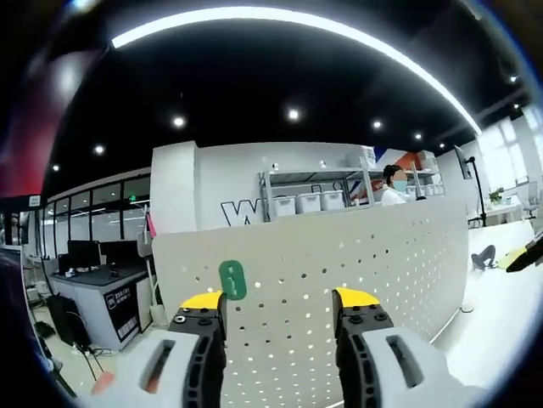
**Question:** What distance separates the metal shelving rack at (367, 179) from the camera?
**Answer:** That's 2.37 m.

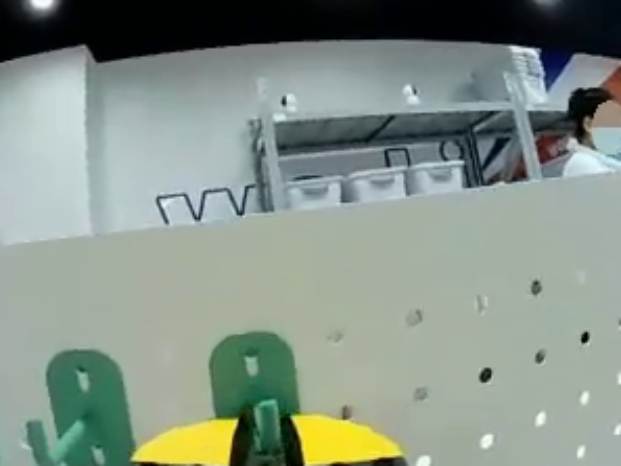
**Question:** What distance separates the green hook at (254, 381) from the camera?
**Answer:** That's 0.13 m.

